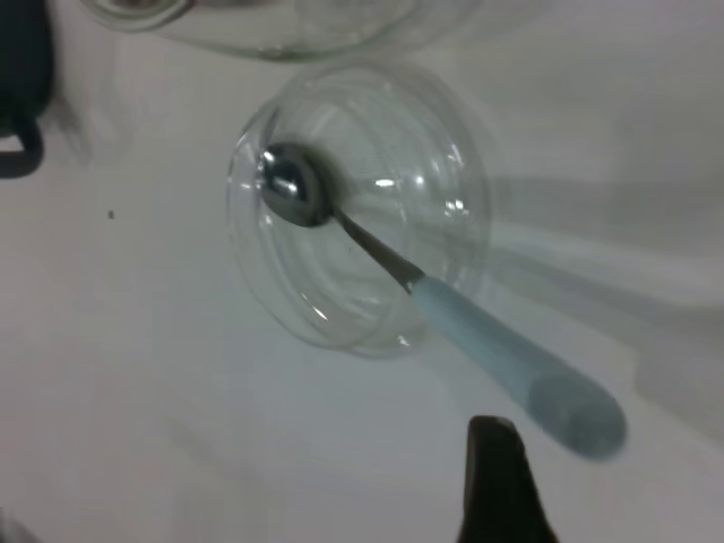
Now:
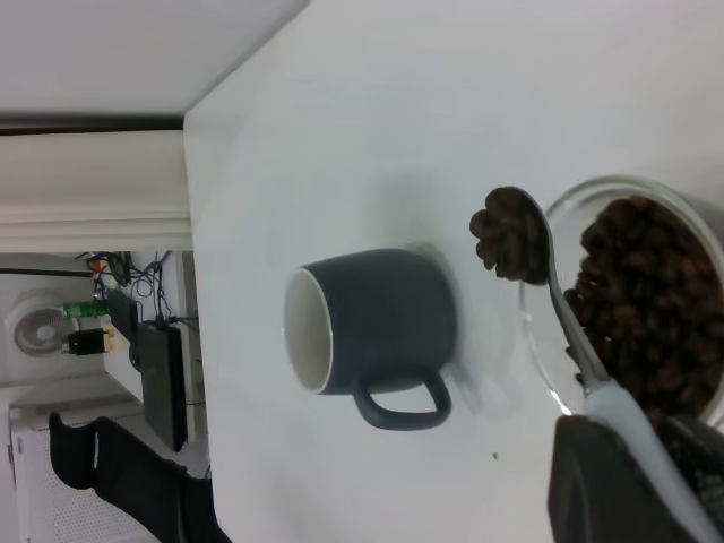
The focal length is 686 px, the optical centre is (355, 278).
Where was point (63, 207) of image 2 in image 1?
out of view
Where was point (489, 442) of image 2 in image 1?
[101, 197]
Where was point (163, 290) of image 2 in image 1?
out of view
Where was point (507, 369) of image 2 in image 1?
[113, 89]
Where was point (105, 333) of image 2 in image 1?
out of view
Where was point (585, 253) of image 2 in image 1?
out of view
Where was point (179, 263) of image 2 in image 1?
out of view
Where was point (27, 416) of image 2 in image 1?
out of view
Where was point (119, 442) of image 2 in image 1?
out of view
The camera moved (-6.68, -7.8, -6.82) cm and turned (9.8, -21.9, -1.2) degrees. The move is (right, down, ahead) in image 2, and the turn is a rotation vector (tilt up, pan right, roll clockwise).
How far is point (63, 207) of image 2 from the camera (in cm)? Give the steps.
Match in image 1: out of view, so can't triangulate
Estimated depth ≈ 94.1 cm
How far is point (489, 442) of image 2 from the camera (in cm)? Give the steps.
Match in image 1: (101, 197)
Lens distortion: small
With the camera's turn undone = (101, 197) rotated by (-9.8, 21.9, 1.2) degrees = (376, 315)
Disparity in y = 315 − 442 = -127 px
Pixels from centre = 315 − 278 = 37 px
Depth = (focal length × move down − pixels from centre × move ahead) / disparity = (686 × (-7.8) − 37 × (-6.82)) / (-127) = (-5350.8 − (-252.34)) / (-127) = -5098.46 / (-127) = 40.1 cm
